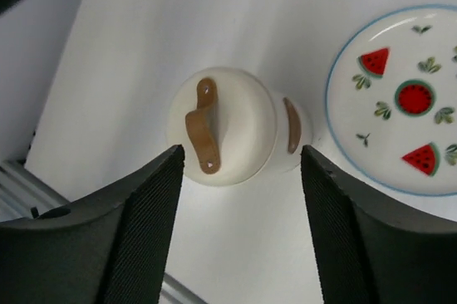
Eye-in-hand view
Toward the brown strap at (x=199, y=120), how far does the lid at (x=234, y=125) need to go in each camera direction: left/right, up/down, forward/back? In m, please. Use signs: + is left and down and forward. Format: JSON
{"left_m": 0.028, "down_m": -0.004, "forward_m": -0.008}
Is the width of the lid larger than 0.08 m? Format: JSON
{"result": true}
